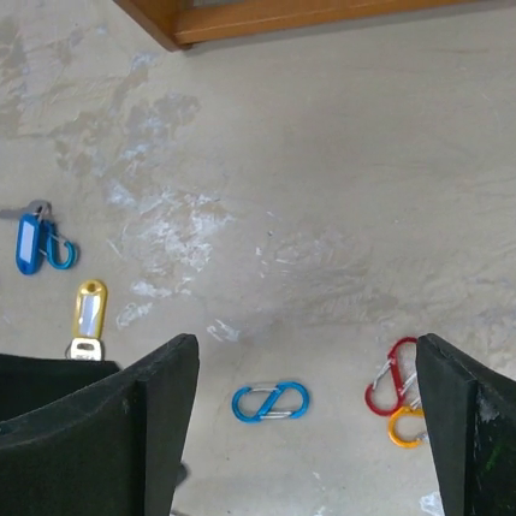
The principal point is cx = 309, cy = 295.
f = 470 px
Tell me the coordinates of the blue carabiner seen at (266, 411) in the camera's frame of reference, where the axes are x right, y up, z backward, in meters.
[-0.028, -0.075, -0.304]
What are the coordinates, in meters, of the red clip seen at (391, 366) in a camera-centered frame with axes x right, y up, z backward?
[0.048, -0.042, -0.280]
